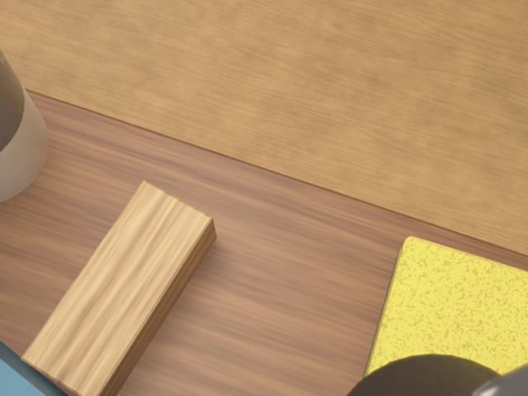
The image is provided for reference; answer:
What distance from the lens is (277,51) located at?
108.7 centimetres

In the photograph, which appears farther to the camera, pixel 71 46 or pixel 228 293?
pixel 71 46

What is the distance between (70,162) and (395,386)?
0.775 ft

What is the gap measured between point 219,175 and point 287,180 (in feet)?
0.106

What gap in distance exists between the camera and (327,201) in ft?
1.188

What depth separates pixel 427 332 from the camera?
1.035 ft

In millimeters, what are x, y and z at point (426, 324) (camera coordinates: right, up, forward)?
(67, -52, 317)

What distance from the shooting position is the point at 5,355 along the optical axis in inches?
11.42

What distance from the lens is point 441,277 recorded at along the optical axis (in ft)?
1.062

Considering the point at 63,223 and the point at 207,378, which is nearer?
the point at 207,378

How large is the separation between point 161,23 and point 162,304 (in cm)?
84.0

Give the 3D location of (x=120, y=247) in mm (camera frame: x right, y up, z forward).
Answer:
(-60, -21, 324)

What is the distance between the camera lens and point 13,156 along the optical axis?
0.340 m

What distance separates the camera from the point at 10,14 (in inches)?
43.78

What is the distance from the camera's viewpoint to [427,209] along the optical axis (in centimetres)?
100.0

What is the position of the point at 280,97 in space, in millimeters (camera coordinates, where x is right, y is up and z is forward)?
(23, 138, 1060)

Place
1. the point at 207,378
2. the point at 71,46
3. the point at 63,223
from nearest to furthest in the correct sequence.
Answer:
the point at 207,378
the point at 63,223
the point at 71,46

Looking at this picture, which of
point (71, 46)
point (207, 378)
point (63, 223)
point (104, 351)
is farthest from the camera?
point (71, 46)

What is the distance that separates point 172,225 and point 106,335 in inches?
2.09

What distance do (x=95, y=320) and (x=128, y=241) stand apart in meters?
0.036

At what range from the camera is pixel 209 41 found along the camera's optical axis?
3.586ft

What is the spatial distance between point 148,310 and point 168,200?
0.160 feet
